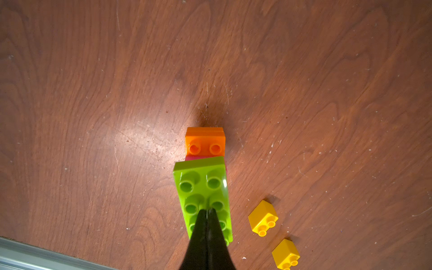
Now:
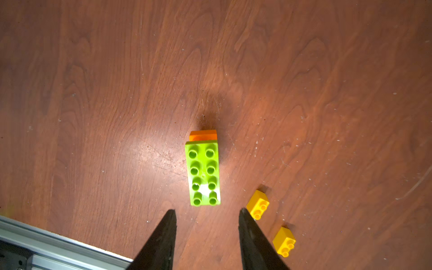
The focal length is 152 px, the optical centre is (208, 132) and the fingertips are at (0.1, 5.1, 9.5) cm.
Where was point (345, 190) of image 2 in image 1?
[362, 204]
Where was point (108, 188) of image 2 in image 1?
[74, 189]
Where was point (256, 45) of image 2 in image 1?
[294, 8]
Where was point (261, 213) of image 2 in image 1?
[267, 229]
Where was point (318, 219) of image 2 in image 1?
[325, 232]
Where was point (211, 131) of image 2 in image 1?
[216, 130]
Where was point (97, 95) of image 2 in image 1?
[48, 61]
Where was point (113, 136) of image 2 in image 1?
[78, 123]
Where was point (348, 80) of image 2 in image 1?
[403, 75]
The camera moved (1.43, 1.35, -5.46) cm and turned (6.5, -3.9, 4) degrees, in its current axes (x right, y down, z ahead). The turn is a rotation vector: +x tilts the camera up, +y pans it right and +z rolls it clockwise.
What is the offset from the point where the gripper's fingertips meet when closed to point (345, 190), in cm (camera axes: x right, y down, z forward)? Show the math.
Same point in image 1: (362, 204)
Lens distortion: small
Corrected for the turn = (362, 204) rotated by (-6.5, 3.9, -4) degrees = (402, 220)
Disparity in x = 402 - 345 = 57 px
Pixels from centre = 402 - 208 = 194 px
Depth = (focal length * move right - pixels from centre * move ahead) / disparity = (152 * 1.43 - 194 * (-5.46)) / 57 = (217.36 - (-1059.24)) / 57 = 1276.6 / 57 = 22.4 cm
Right of the camera ~ 20.2 cm
Down from the camera ~ 8.0 cm
From the fingertips = (right, down, depth) - fingertips = (20.2, 8.0, 22.4) - (0.1, 5.1, 9.5) = (20.1, 2.9, 12.9) cm
Would the fingertips close on that exact spot? no
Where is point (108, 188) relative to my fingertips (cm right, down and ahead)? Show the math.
Same point in image 1: (74, 189)
Lens distortion: small
Corrected for the turn = (74, 189) rotated by (-6.5, 3.9, -4) degrees = (90, 215)
Disparity in y = 215 - 188 = 27 px
Pixels from centre = 215 - 132 = 83 px
Depth = (focal length * move down - pixels from centre * move ahead) / disparity = (152 * 1.35 - 83 * (-5.46)) / 27 = (205.2 - (-453.18)) / 27 = 658.38 / 27 = 24.4 cm
Right of the camera ~ -16.1 cm
Down from the camera ~ 8.4 cm
From the fingertips = (right, down, depth) - fingertips = (-16.1, 8.4, 24.4) - (0.1, 5.1, 9.5) = (-16.2, 3.3, 14.9) cm
Would the fingertips close on that exact spot? no
